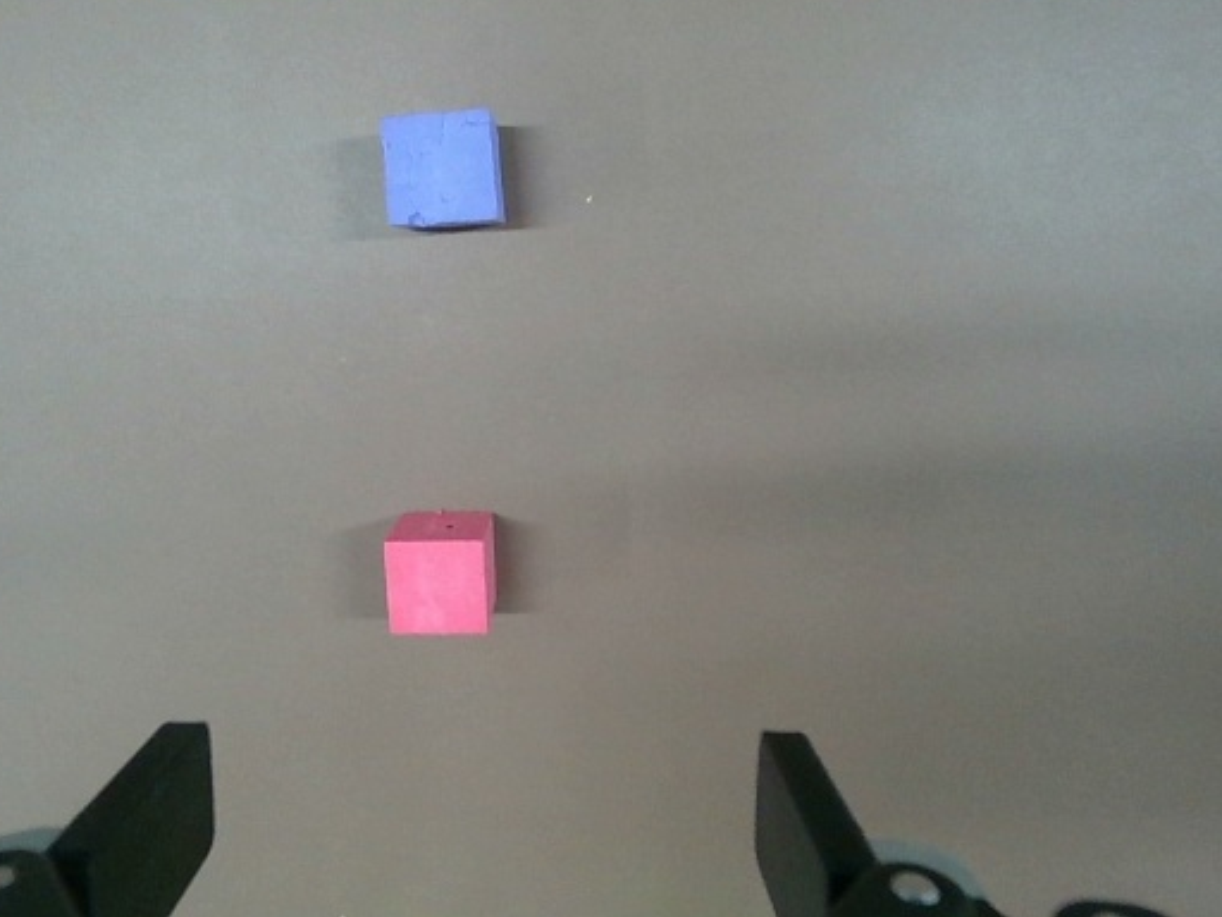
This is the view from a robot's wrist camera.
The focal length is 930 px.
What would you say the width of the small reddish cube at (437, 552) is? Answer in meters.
Close to 0.064 m.

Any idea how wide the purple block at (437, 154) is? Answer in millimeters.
Somewhere near 63 mm.

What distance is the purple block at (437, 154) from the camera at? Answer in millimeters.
Roughly 506 mm.

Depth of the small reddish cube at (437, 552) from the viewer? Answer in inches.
I'd estimate 21.6 in.

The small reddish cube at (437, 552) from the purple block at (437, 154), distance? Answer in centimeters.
Close to 22.8 cm.

